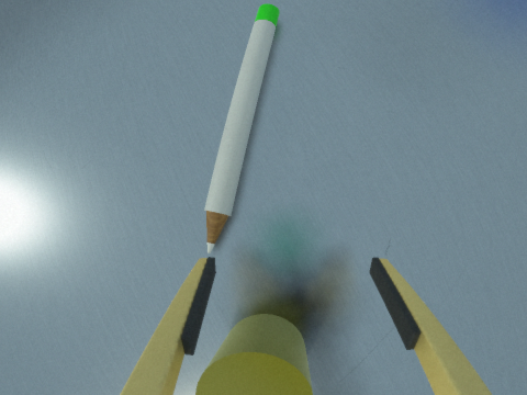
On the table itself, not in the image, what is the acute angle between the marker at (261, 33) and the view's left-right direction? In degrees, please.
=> 78°
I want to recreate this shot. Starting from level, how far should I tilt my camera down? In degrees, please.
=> 81°
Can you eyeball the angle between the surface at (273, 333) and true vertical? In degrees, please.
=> 0°
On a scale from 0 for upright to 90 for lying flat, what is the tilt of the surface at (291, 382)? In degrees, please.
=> 90°
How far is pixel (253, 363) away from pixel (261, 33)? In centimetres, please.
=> 15.9 centimeters
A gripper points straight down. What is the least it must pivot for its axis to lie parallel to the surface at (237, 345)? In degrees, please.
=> 0°
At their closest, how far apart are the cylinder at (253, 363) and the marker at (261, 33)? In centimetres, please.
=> 3.7 centimeters
